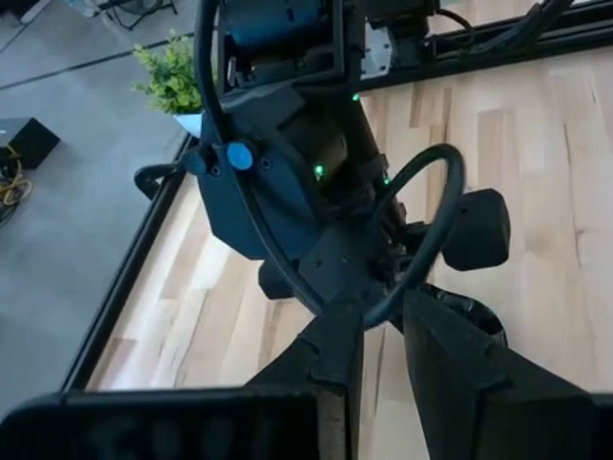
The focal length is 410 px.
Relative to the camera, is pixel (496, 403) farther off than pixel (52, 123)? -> no
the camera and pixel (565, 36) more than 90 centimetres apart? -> no
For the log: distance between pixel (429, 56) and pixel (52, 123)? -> 360.3 centimetres
